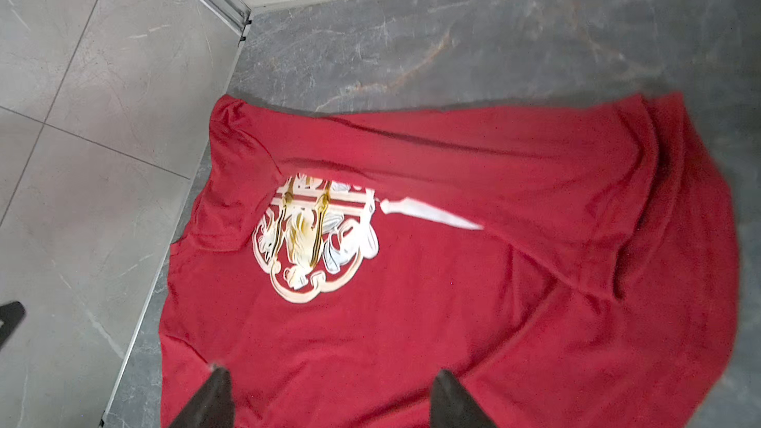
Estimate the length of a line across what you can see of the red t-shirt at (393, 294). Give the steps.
Physical size ≈ 53.3 cm
Endpoints: (169, 294), (737, 294)
Size in the image = 737 - 169 = 568 px
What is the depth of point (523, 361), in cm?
23.4
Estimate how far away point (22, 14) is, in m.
0.412
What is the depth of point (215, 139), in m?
0.492
